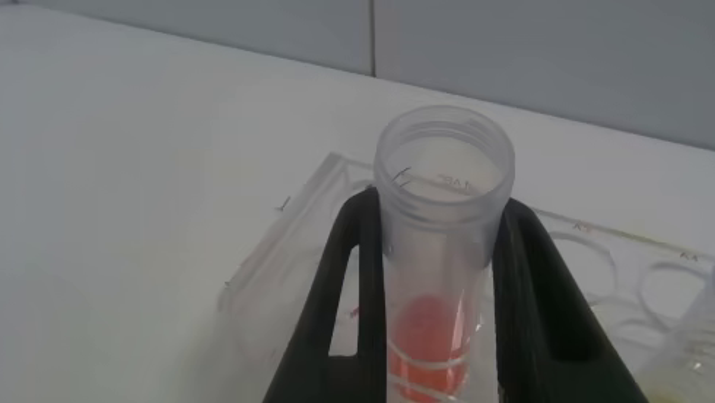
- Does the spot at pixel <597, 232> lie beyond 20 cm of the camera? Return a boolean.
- True
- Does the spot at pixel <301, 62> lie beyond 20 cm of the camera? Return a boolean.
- True
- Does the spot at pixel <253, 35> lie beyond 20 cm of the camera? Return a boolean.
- True
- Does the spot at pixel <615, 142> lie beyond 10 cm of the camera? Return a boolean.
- True
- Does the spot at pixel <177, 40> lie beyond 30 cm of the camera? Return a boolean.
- True
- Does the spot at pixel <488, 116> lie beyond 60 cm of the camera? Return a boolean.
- False
